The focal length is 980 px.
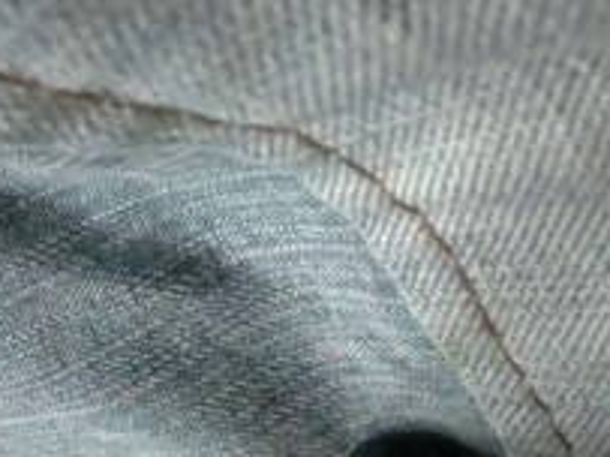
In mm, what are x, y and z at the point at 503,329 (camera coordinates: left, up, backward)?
(-15, -7, -72)

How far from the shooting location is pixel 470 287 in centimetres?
7.1

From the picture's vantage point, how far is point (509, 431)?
0.079 metres

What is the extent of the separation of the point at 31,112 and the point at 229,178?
0.051 ft

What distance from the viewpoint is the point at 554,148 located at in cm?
6.2

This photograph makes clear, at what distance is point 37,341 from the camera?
10.2cm

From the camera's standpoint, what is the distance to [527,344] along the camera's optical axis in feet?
0.236

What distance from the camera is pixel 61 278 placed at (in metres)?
0.096

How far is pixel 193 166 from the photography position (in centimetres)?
7.8

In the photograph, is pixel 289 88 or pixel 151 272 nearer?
pixel 289 88

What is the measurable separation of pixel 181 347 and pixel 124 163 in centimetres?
2.3

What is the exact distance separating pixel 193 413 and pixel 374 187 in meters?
0.040

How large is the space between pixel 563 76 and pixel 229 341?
4.6 cm

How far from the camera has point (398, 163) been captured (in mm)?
67

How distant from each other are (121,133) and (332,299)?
0.022 m

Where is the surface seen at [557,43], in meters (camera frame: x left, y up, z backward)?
(-0.016, 0.011, -0.058)

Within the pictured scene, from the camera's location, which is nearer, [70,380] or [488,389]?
[488,389]

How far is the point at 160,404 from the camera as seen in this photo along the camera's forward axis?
0.332 ft

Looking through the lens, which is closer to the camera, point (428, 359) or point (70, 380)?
point (428, 359)

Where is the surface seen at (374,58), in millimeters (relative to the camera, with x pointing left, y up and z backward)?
(-5, 11, -62)
